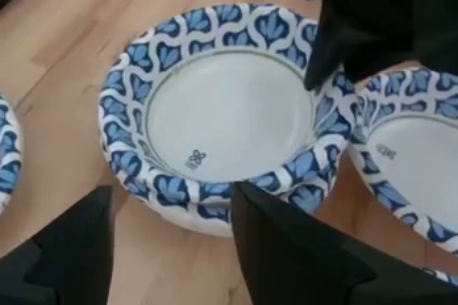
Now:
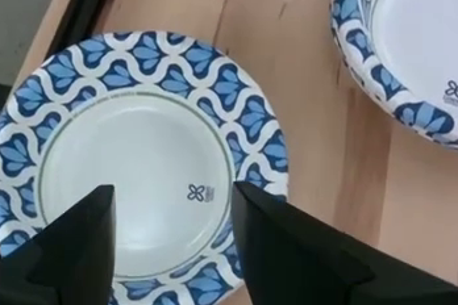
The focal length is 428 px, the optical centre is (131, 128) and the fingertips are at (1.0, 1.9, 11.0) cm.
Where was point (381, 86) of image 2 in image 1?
[105, 136]
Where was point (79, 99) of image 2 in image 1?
out of view
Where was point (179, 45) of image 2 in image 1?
out of view
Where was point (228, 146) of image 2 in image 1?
out of view
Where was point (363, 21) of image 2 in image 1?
[129, 93]
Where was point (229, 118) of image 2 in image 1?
out of view
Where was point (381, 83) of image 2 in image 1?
[106, 134]
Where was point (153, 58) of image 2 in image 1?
out of view
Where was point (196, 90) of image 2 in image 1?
out of view
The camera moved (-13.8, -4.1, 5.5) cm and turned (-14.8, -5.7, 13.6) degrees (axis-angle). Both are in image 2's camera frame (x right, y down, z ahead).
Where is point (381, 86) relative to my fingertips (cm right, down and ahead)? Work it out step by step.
Match in image 1: (105, 136)
Lens distortion: small
Without the rotation = (105, 136) rotated by (14.8, 5.7, -13.6) degrees = (137, 25)
Shift in x = 137 − 381 = -244 px
Pixels from centre = 137 − 131 = 6 px
Depth = (focal length × move right − pixels from centre × move ahead) ÷ shift = (428 × (-13.8) − 6 × 5.5) ÷ (-244) = (-5906.4 − 33) ÷ (-244) = -5939.4 ÷ (-244) = 24.3 cm
Right of the camera ≈ 14.3 cm
Down from the camera ≈ -2.5 cm
From the fingertips = (right, down, depth) − fingertips = (14.3, -2.5, 24.3) − (1.0, 1.9, 11.0) = (13.3, -4.4, 13.3) cm
Is that point where the fingertips would close? no
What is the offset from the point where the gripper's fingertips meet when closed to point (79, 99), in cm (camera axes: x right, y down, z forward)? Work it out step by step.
Match in image 1: out of view, so can't triangulate
Estimated depth ≈ 30.3 cm
Right of the camera = (x − centre x) × depth ÷ focal length = (79 − 131) × 30.3 ÷ 428 = -3.7 cm
Down from the camera = (y − centre y) × depth ÷ focal length = (99 − 128) × 30.3 ÷ 428 = -2.1 cm
From the fingertips = (right, down, depth) − fingertips = (-3.7, -2.1, 30.3) − (1.0, 1.9, 11.0) = (-4.7, -4.0, 19.3) cm
Is that point where the fingertips would close? no
